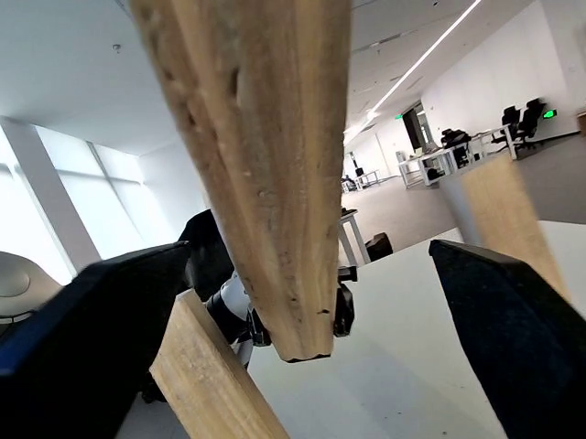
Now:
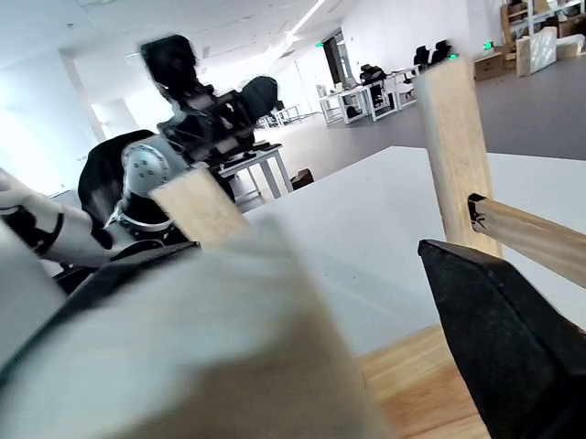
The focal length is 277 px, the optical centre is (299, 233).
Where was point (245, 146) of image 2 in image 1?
moved
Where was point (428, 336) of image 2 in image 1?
out of view
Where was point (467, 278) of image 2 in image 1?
on the gripper
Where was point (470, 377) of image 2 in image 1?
on the gripper
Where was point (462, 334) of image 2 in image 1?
on the gripper
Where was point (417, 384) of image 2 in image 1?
out of view
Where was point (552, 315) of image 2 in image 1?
on the gripper
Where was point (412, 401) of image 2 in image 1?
out of view
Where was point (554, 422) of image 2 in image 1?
on the gripper
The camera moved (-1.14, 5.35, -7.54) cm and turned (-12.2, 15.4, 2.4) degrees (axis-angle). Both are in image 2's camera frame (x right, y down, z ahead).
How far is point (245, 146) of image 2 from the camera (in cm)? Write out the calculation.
In image 1: it moved, so can't triangulate
Estimated depth ~ 26.8 cm
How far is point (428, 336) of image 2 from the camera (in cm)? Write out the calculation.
In image 1: out of view, so can't triangulate
Estimated depth ~ 26.2 cm
